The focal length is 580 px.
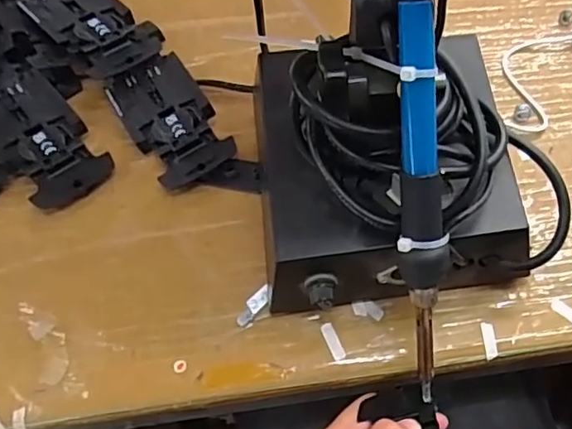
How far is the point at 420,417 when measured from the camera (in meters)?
0.28

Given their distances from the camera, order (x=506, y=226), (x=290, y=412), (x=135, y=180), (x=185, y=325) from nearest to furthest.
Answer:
1. (x=506, y=226)
2. (x=185, y=325)
3. (x=135, y=180)
4. (x=290, y=412)

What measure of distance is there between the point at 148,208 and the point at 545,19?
288mm

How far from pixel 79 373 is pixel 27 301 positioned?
0.156 feet

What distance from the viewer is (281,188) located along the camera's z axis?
0.29m

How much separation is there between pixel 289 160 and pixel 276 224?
0.03 meters

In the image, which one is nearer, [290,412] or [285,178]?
[285,178]

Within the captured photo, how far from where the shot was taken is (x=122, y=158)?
36.8 centimetres

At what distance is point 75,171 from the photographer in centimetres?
35.9

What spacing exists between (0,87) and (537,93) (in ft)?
1.07

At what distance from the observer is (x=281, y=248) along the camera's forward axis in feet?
0.91

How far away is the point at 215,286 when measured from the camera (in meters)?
0.33

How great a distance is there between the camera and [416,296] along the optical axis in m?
0.26

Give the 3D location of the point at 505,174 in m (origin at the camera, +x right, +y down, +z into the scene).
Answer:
(0.110, -0.020, 0.278)

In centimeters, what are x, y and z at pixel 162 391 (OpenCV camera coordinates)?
(-5.8, 8.7, 30.8)

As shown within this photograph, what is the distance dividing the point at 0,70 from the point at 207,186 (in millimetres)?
146

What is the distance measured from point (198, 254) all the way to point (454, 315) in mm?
143

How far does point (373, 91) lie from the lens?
0.791 ft

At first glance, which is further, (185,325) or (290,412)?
(290,412)

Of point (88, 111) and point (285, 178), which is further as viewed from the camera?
point (88, 111)

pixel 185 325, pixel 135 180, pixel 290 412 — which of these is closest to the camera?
pixel 185 325

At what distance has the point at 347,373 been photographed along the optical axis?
0.981 feet

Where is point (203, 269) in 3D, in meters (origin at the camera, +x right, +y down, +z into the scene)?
(-0.042, 0.030, 0.333)
